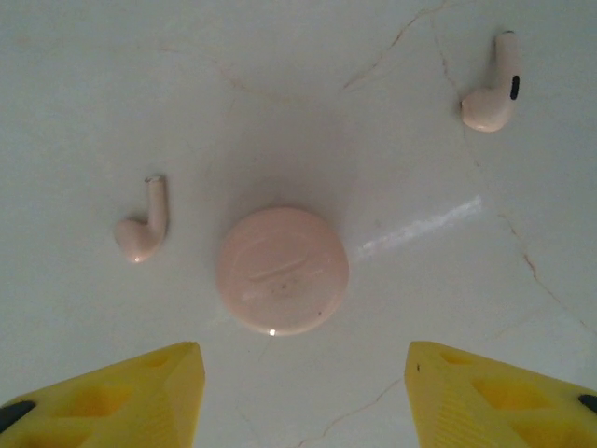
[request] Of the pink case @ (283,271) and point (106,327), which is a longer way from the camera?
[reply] Point (106,327) is more distant.
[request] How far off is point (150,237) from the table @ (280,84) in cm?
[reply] 7.3 centimetres
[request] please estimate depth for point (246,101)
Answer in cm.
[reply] It's 12.8 centimetres away.
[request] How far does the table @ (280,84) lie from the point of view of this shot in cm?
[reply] 12.7 centimetres.
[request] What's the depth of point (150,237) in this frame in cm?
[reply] It's 13.5 centimetres away.
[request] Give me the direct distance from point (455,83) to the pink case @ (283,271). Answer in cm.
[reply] About 9.1 centimetres.
